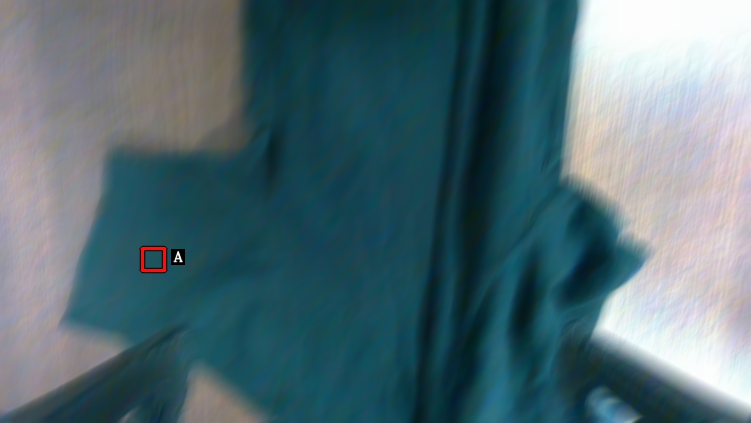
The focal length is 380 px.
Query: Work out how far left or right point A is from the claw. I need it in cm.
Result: 15.0 centimeters left
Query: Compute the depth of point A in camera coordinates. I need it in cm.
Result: 25.4 centimeters
